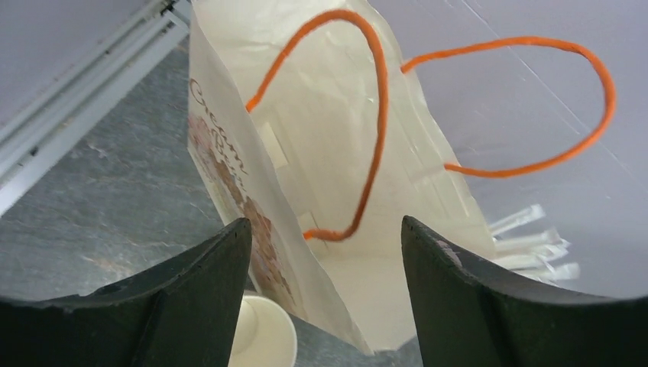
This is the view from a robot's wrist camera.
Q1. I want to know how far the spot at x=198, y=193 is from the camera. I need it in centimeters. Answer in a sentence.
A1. Along the camera's viewing axis, the spot at x=198, y=193 is 40.6 centimeters out.

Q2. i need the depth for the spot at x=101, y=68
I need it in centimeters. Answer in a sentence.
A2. Measured from the camera, the spot at x=101, y=68 is 39.3 centimeters away.

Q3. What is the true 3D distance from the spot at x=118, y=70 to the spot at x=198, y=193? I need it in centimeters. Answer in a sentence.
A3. A string stretched from the spot at x=118, y=70 to the spot at x=198, y=193 would measure 17.8 centimeters.

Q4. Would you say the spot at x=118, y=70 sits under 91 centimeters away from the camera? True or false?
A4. True.

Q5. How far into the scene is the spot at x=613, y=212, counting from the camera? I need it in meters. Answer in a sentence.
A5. The range from the camera to the spot at x=613, y=212 is 0.424 meters.

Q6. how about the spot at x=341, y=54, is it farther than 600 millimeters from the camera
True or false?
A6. False.

